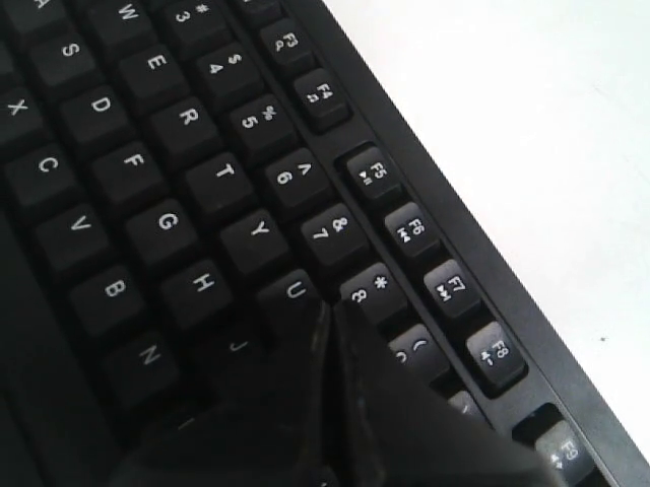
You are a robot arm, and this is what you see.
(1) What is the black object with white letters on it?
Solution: It is a computer keyboard.
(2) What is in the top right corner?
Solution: A plain white surface
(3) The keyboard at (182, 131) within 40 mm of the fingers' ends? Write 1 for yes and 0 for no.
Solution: 0
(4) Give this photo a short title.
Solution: Black keyboard on a white surface
